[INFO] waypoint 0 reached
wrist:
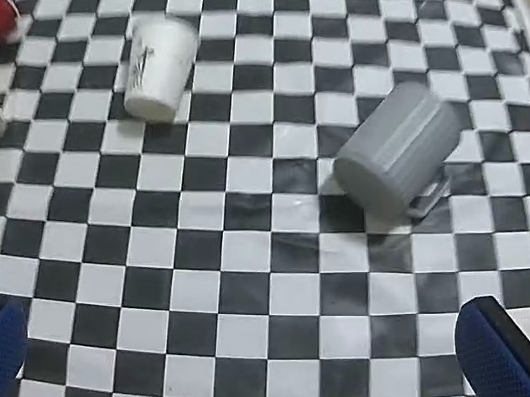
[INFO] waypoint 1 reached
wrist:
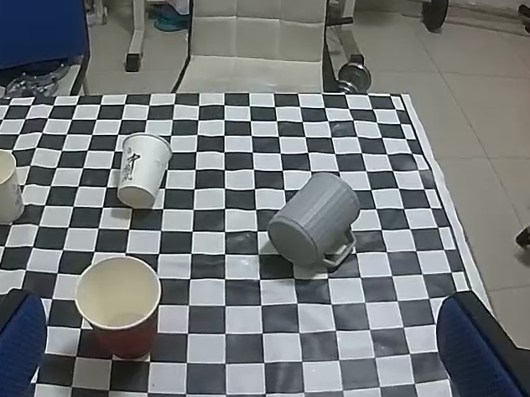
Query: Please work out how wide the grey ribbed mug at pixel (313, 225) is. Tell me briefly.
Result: Around 122 mm, I'd say.
